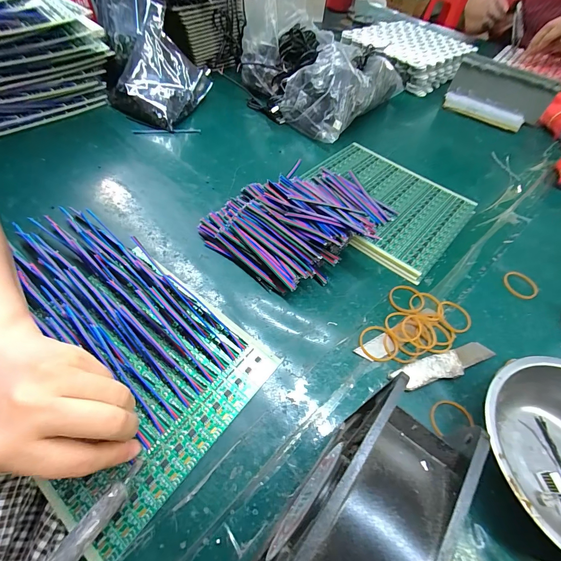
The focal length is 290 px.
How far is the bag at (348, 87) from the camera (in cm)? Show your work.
Edges: (290, 126), (383, 56)
Real size ≈ 19.5 cm
Apparent size = √((383 − 290)² + (126 − 56)²) = 116 px
Depth = focal length × real size / apparent size = 290 × 19.5 / 116 = 48.8 cm
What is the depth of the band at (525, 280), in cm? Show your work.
Edges: (503, 275), (536, 296)
Real size ≈ 4.2 cm
Apparent size = √((536 − 503)² + (296 − 275)²) = 39 px
Depth = focal length × real size / apparent size = 290 × 4.2 / 39 = 31.2 cm
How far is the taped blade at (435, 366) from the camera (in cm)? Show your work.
Edges: (390, 378), (486, 347)
Real size ≈ 8.7 cm
Apparent size = √((486 − 390)² + (378 − 347)²) = 101 px
Depth = focal length × real size / apparent size = 290 × 8.7 / 101 = 25.0 cm
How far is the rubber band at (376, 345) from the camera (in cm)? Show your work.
Edges: (354, 349), (396, 349)
Real size ≈ 3.8 cm
Apparent size = 396 − 354 = 42 px
Depth = focal length × real size / apparent size = 290 × 3.8 / 42 = 26.2 cm
